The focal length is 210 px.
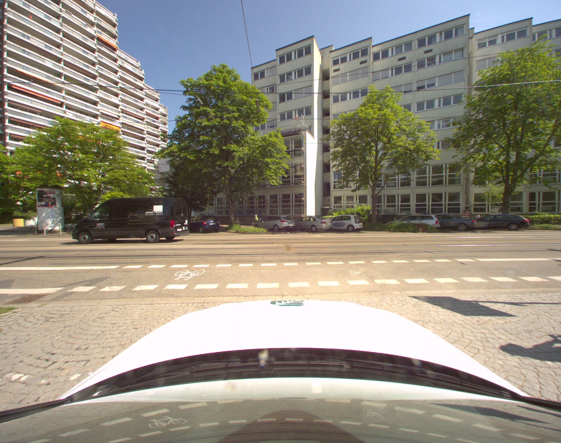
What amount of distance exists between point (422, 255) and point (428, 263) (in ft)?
3.64

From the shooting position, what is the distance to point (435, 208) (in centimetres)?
2795

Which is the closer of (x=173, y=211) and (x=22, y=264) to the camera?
(x=22, y=264)

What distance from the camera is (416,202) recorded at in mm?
28784

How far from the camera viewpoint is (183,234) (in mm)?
11662

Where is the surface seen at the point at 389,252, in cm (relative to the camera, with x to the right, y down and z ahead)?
(422, 126, 840)

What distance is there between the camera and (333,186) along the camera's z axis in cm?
3189

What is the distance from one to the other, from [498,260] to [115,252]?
14196 mm

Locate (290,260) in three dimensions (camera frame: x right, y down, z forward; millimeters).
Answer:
(215, 1374, 7305)

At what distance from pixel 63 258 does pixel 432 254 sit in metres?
13.9

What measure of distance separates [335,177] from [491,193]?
19250mm

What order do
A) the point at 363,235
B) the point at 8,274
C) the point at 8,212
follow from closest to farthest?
the point at 8,274, the point at 363,235, the point at 8,212

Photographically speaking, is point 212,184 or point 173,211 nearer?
point 173,211

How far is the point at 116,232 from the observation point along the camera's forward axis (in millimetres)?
11441

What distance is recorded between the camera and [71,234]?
1777cm

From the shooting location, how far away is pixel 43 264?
711 cm

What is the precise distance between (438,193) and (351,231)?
22199mm

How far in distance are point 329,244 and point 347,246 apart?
3.12 ft

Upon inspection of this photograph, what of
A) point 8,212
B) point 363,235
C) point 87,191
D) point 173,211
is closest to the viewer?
point 173,211

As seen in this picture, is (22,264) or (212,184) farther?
(212,184)

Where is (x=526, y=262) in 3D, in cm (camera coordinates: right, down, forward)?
(755, 128, 655)

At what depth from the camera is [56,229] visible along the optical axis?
18.8 m

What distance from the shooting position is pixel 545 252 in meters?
7.96
